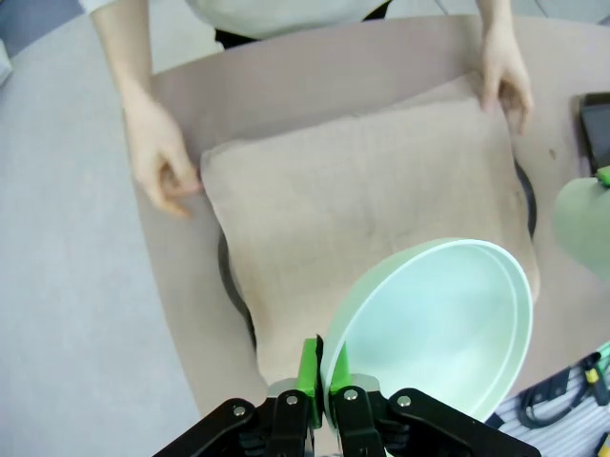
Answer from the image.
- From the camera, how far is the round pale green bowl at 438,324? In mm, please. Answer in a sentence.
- The round pale green bowl at 438,324 sits 160 mm from the camera.
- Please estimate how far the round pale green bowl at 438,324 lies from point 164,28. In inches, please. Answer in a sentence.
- Point 164,28 lies at a distance from the round pale green bowl at 438,324 of about 61.0 in.
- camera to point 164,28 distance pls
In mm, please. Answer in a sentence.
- From where the picture was taken, point 164,28 is about 1215 mm away.
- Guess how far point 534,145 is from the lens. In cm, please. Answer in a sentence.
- Point 534,145 appears at a camera distance of 47.4 cm.
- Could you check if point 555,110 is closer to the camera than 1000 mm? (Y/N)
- Y
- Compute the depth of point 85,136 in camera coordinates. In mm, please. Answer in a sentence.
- The range from the camera to point 85,136 is 1182 mm.
